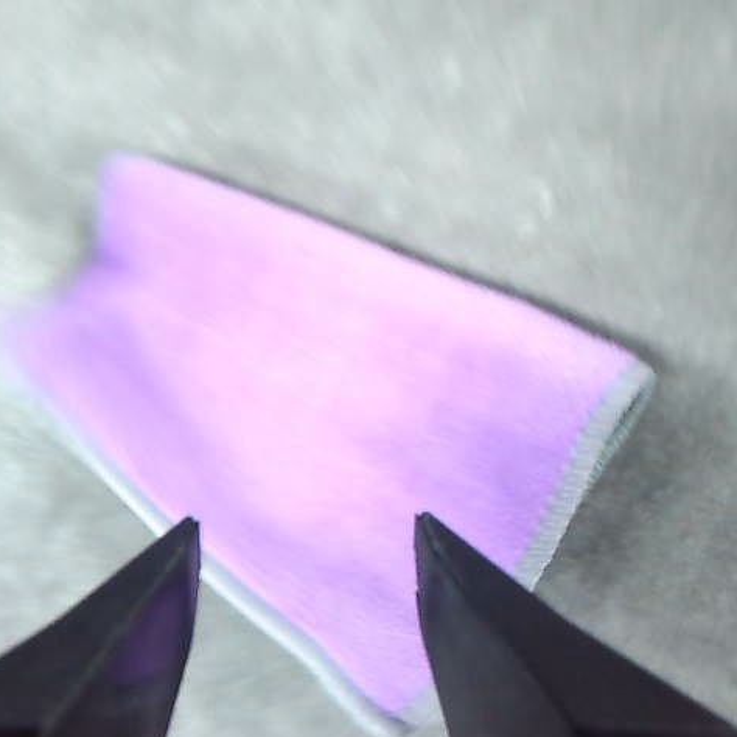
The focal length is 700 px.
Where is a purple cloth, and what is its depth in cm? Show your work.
Location: (293, 384)
Edge pixels: (208, 564), (394, 252)
Size in pixels = sqrt((394 - 208)**2 + (564 - 252)**2) = 363 px
Physical size ~ 12.6 cm
Depth = focal length * physical size / size in pixels = 700 * 12.6 / 363 = 24.3 cm
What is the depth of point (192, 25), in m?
0.338
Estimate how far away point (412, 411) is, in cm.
22.2
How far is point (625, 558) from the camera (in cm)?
18.5
